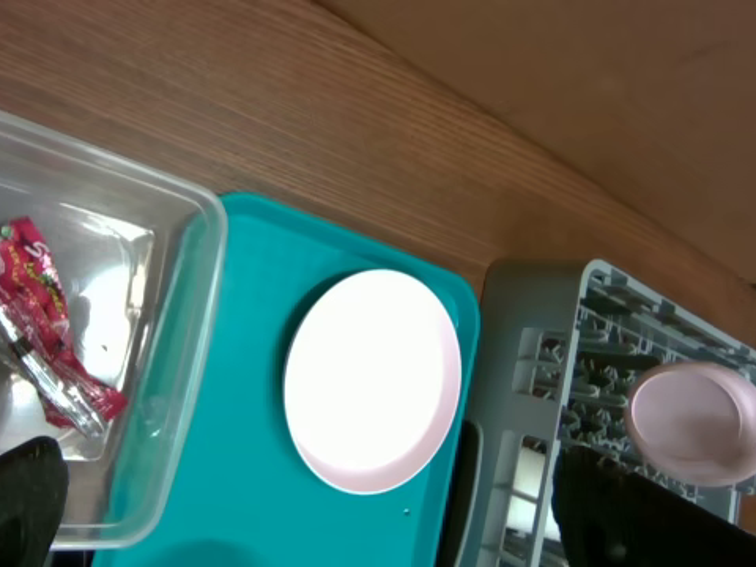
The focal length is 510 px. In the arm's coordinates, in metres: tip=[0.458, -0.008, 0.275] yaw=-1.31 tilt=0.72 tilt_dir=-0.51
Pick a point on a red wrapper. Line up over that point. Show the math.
Red wrapper: at (3, 254)
Where the gripper would land: (86, 346)
Gap right in the image ≈ -0.048 m
Gap up in the image ≈ 0.055 m
Image right, in the arm's axes = (cos(yaw), sin(yaw)) = (cos(-1.31), sin(-1.31)) = (0.258, -0.966)
Image up, in the arm's axes = (-sin(yaw), cos(yaw)) = (0.966, 0.258)
Move = gap right × image right + gap up × image up = -0.048 × (0.258, -0.966) + 0.055 × (0.966, 0.258) = (0.041, 0.061) m
Goal = tip + move = (0.458, -0.008) + (0.041, 0.061) = (0.499, 0.053) m
Length of the move = √(0.041² + 0.061²) = 0.073 m
Lined up already (within 0.02 m)? 0.073 ≥ 0.02, so no
